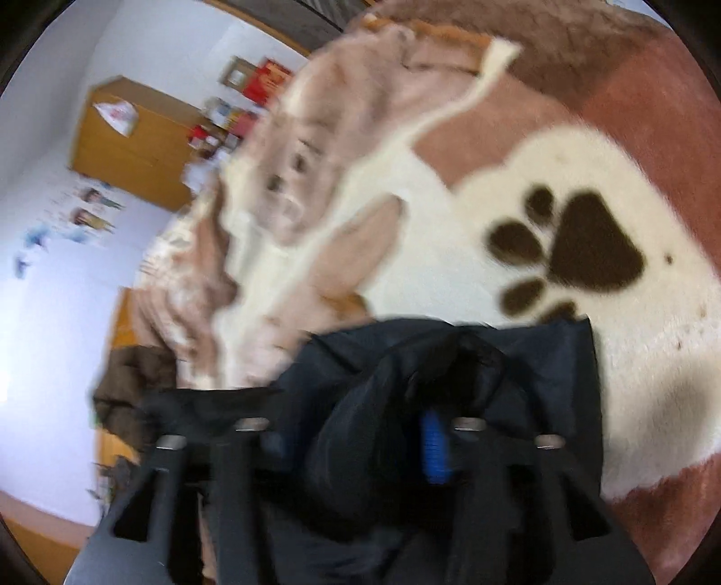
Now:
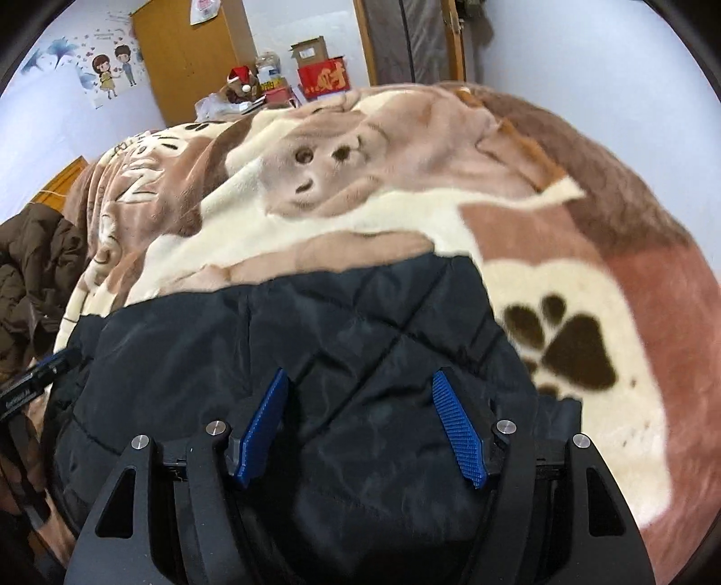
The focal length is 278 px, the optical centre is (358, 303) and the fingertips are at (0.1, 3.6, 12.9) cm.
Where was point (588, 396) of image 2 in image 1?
[612, 301]
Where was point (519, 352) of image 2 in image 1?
[518, 278]
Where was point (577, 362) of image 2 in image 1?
[587, 260]
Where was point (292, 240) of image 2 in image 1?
[303, 265]
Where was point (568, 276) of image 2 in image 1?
[542, 155]
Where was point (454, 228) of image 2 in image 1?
[413, 172]
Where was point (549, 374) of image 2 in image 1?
[558, 288]
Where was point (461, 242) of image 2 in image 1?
[424, 183]
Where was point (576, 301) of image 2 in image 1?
[561, 181]
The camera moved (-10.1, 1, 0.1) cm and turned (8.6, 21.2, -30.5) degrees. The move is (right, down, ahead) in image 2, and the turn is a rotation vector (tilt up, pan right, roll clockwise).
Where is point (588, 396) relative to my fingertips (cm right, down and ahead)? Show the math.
Same point in image 1: (612, 301)
Lens distortion: too large to triangulate
Depth: about 15.3 cm
Right of the camera: about 18.1 cm
Down from the camera: about 7.4 cm
From the fingertips = (right, down, depth) - fingertips = (18.1, 7.4, 15.3) - (0.1, 3.6, 12.9) = (18.0, 3.8, 2.4) cm
Is that point where the fingertips would close? no
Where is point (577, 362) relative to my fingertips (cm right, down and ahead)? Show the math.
Same point in image 1: (587, 260)
Lens distortion: too large to triangulate
Depth: about 17.3 cm
Right of the camera: about 18.2 cm
Down from the camera: about 4.9 cm
From the fingertips = (right, down, depth) - fingertips = (18.2, 4.9, 17.3) - (0.1, 3.6, 12.9) = (18.1, 1.3, 4.4) cm
Is that point where the fingertips would close? no
